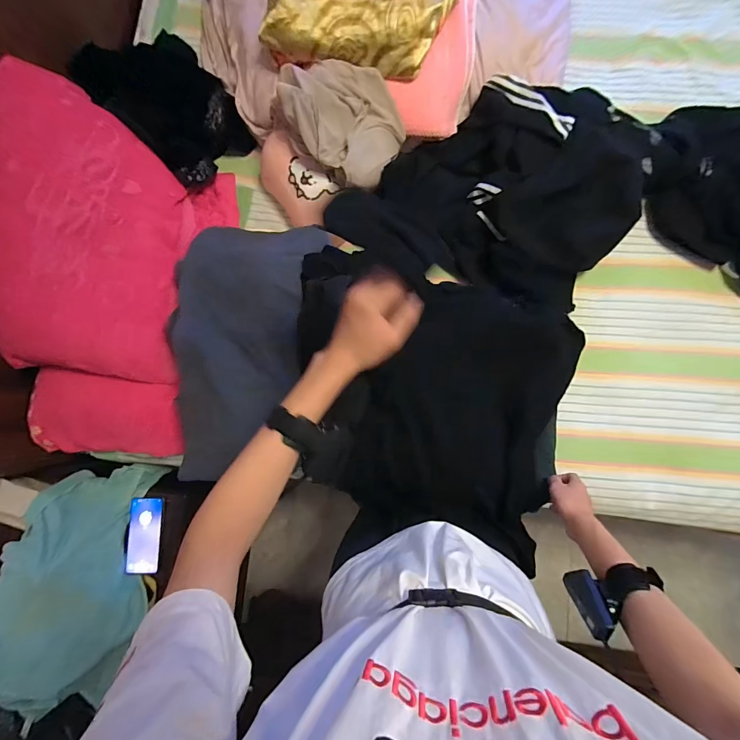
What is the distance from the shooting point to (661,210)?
831 millimetres

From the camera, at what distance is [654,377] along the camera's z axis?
2.698 feet

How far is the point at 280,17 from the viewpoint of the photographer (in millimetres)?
717

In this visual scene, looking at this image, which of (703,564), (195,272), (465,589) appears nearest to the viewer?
(465,589)

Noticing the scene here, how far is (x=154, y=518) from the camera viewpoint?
788mm

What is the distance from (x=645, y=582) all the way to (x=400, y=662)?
330 millimetres

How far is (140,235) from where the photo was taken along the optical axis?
0.755 m

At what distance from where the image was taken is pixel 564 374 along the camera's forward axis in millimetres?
646

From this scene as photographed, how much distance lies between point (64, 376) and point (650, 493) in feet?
4.270

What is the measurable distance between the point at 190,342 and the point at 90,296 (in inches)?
10.25

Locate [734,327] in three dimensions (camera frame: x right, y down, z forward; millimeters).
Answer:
(860, -101, 826)

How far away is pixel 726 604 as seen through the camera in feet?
4.029

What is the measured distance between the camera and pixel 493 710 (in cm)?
23.8

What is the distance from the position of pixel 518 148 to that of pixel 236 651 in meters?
0.949

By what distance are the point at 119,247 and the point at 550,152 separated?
926 mm

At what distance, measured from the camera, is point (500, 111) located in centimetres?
76.3

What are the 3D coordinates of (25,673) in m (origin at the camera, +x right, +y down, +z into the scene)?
(-0.682, 0.601, 0.693)

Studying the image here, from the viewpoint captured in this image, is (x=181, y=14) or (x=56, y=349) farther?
(x=181, y=14)

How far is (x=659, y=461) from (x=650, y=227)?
0.563 m

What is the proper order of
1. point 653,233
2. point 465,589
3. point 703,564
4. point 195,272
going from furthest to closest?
point 703,564
point 653,233
point 195,272
point 465,589

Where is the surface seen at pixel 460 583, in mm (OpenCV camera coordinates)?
(107, 253, 414)

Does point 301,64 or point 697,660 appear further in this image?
point 301,64

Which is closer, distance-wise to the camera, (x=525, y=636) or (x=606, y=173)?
(x=525, y=636)
